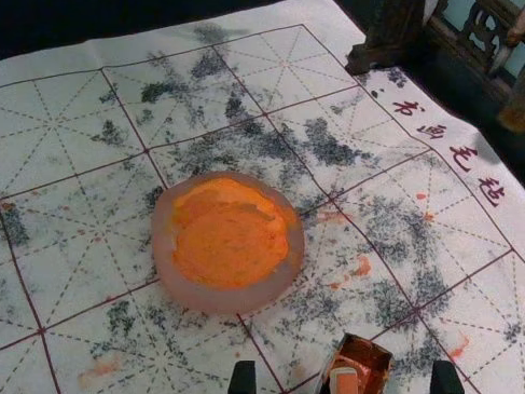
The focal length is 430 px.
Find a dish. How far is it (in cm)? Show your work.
Pixel: (224, 299)
Opposite edges: (152, 242), (303, 242)
Span in the image = 303 - 152 = 151 px
Physical span ≈ 9.2 cm
Depth = focal length × physical span / span in the image = 430 × 9.2 / 151 = 26.2 cm
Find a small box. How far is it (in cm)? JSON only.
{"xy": [376, 358], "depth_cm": 21.4}
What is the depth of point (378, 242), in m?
0.29
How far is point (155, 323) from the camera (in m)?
0.24
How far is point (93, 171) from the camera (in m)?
0.29
